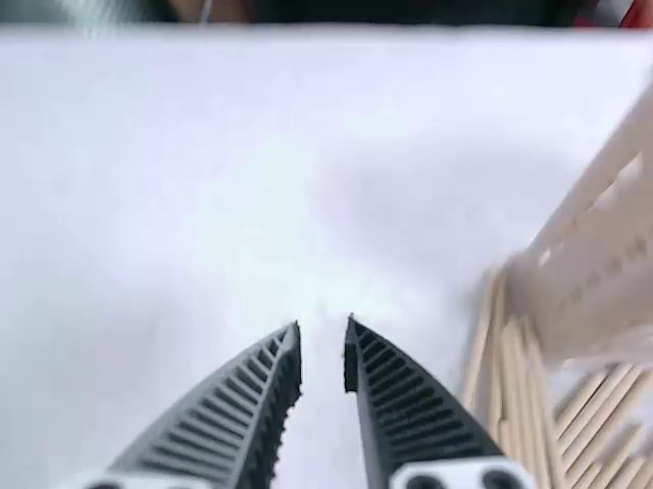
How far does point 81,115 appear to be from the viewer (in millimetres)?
363

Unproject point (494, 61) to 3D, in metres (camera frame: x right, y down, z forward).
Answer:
(0.132, -0.146, 0.366)

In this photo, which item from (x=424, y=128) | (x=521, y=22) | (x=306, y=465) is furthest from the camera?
(x=521, y=22)

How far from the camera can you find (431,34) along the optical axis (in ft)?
1.268

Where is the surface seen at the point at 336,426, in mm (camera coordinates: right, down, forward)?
(4, 95, 243)

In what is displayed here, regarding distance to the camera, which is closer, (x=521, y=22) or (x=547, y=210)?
(x=547, y=210)

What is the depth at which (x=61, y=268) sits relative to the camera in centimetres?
29.8

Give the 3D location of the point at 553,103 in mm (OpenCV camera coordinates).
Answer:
(167, -106, 341)

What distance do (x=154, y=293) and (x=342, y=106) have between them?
193 millimetres

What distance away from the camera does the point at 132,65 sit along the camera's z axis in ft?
1.265

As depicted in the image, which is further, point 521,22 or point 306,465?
point 521,22

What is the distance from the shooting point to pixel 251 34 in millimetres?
398

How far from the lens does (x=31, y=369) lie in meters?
0.267

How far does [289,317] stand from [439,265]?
97 mm

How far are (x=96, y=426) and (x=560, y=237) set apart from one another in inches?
10.15

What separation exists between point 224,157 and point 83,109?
0.130 metres

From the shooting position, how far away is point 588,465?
0.746ft

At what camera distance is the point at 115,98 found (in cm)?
36.9

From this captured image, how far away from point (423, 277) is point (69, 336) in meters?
0.214

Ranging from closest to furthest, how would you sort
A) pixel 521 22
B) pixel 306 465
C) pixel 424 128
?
pixel 306 465
pixel 424 128
pixel 521 22

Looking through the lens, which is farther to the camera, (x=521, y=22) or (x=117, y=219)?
(x=521, y=22)

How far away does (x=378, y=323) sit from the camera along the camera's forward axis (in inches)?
10.53

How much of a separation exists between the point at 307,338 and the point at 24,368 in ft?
0.540
